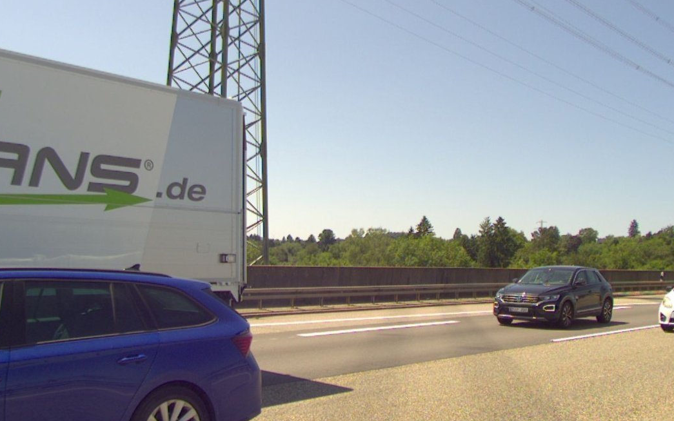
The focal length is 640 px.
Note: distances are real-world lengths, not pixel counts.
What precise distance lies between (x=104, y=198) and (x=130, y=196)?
0.36 m

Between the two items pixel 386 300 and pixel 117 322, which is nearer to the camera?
pixel 117 322

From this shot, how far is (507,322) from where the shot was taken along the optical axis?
17.3 meters

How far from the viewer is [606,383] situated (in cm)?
841

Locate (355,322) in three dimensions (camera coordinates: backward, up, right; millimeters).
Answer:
(-16566, -2801, 456)

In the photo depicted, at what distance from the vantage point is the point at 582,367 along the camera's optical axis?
31.7ft

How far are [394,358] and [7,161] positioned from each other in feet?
21.2

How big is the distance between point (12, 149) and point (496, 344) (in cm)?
922

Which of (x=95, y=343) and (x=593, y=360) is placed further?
(x=593, y=360)

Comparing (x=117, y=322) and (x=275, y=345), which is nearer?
(x=117, y=322)

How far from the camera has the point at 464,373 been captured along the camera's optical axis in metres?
8.92

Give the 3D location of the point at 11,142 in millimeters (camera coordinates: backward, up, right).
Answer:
(-6502, 694, -3420)

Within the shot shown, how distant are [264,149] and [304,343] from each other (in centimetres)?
3931

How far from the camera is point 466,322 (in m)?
17.1

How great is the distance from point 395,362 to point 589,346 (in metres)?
4.35

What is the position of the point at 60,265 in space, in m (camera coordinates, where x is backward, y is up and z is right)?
(-4.30, -0.36, -1.93)

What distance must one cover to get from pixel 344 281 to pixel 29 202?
1726cm

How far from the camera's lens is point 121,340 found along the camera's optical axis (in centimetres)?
405

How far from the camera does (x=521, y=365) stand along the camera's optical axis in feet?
31.9

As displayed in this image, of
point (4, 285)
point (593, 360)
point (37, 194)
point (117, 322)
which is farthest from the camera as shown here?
point (593, 360)

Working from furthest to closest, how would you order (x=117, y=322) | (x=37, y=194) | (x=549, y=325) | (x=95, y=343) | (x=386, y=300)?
(x=386, y=300) > (x=549, y=325) > (x=37, y=194) > (x=117, y=322) > (x=95, y=343)

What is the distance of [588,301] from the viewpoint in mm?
17111

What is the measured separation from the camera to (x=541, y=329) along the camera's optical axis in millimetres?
15270
